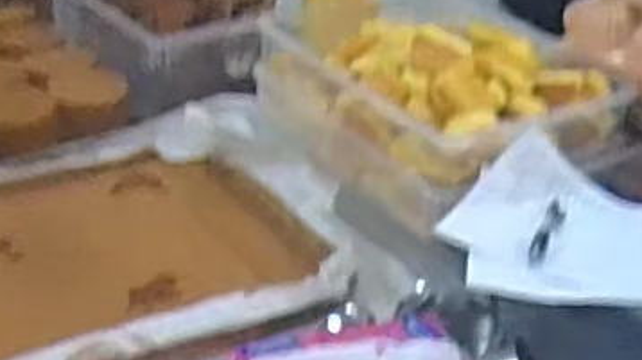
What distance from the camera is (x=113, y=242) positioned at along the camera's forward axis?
104.2 centimetres

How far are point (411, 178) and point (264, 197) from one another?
181 millimetres

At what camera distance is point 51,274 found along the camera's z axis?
3.264ft

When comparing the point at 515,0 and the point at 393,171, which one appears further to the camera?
the point at 515,0

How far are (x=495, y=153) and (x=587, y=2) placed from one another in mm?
322

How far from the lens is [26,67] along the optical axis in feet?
4.18

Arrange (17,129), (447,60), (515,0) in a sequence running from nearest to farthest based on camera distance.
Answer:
(447,60)
(17,129)
(515,0)

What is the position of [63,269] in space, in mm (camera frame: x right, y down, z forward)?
(-256, 89, 1003)

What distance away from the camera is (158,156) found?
117.6cm

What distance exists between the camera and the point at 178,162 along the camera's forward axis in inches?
45.80

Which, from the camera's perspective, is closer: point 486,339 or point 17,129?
point 486,339

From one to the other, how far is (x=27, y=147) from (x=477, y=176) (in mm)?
512

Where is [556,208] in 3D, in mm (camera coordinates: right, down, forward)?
(219, 27, 960)

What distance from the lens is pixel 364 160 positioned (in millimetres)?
1093

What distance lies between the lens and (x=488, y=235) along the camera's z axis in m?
0.90

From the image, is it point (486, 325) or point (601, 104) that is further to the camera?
point (601, 104)

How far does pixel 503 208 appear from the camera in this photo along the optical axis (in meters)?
0.94

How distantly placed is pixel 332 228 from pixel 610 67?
1.146 ft

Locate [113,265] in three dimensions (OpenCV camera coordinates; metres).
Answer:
(-0.208, 0.087, 1.018)

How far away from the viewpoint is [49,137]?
1.16 meters

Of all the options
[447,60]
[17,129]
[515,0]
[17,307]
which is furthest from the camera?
[515,0]

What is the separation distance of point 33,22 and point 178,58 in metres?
0.27

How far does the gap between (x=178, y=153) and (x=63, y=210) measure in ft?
0.54
